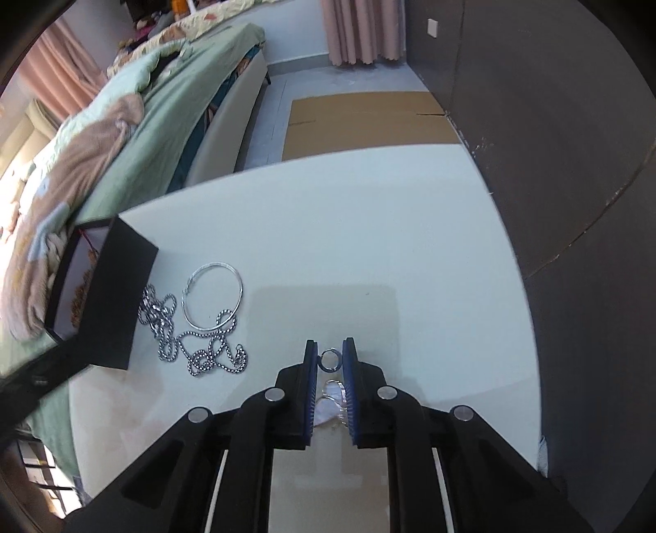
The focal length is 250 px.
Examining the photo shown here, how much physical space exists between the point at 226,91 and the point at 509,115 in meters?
0.90

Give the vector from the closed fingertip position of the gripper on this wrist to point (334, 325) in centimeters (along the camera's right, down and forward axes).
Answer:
(0.3, -1.0, 1.8)

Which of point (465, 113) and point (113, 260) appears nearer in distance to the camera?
point (113, 260)

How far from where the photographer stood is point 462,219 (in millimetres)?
155

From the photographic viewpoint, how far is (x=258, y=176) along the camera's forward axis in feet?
0.67

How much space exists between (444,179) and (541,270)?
0.52 metres

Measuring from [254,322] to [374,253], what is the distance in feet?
0.29

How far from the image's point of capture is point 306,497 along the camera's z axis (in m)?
0.11

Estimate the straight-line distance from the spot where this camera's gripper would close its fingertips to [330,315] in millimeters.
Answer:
26

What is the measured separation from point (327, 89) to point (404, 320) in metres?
1.32

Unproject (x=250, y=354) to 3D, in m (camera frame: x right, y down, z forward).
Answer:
(-0.049, 0.046, 0.149)

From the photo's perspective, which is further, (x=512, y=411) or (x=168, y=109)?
(x=168, y=109)

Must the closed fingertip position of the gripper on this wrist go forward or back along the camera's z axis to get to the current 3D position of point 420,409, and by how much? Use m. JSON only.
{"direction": "back", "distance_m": 0.060}

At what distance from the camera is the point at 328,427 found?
12.5 cm

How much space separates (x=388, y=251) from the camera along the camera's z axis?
15.8 centimetres

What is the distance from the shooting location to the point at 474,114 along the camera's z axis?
0.61 metres

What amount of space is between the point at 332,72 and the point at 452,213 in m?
1.51

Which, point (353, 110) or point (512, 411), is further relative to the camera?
point (353, 110)

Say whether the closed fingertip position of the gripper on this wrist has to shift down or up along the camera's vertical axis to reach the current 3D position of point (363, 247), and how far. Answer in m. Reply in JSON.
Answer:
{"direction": "up", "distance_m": 0.058}

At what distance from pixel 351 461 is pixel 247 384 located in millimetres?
79

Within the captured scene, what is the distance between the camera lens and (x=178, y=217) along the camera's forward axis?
20.4 centimetres

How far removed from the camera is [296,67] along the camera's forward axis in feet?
3.76

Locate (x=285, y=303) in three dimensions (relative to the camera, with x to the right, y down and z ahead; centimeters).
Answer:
(-2.6, 1.4, 15.8)

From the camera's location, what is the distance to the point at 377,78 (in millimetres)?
1011

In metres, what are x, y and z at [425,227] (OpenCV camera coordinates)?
(0.066, -0.036, 0.159)

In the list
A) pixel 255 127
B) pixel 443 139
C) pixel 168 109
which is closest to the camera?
pixel 168 109

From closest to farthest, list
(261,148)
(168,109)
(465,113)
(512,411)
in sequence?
1. (512,411)
2. (168,109)
3. (465,113)
4. (261,148)
